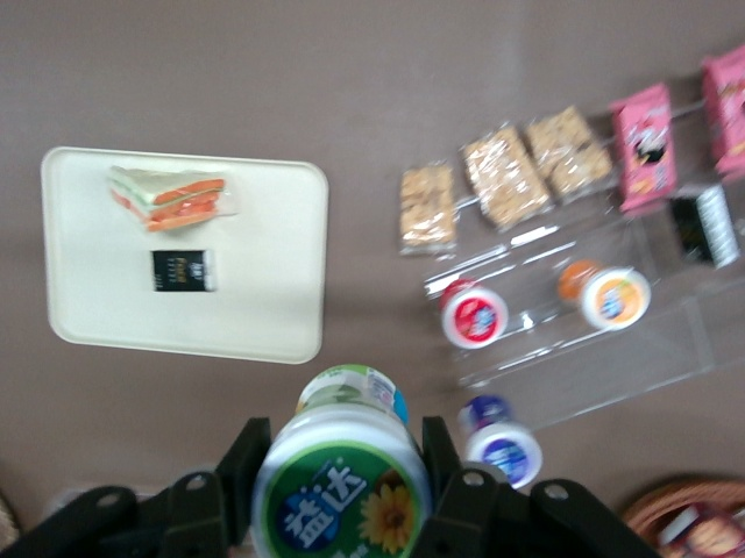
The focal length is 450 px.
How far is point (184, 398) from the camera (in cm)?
63.2
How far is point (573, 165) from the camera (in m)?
0.502
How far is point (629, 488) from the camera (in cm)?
61.5
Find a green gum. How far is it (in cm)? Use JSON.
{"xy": [342, 484], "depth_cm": 12.4}
